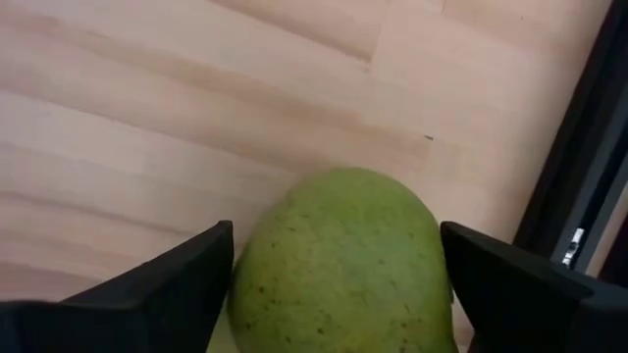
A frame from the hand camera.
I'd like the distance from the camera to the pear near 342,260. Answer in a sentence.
The pear near 342,260 is at a depth of 8 centimetres.

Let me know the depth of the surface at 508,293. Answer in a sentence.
Measured from the camera, the surface at 508,293 is 8 centimetres away.

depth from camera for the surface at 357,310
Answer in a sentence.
Measured from the camera, the surface at 357,310 is 7 centimetres away.

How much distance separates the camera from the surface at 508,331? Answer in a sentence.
The surface at 508,331 appears at a camera distance of 8 centimetres.

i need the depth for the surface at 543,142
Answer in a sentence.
Seen from the camera, the surface at 543,142 lies at a depth of 15 centimetres.

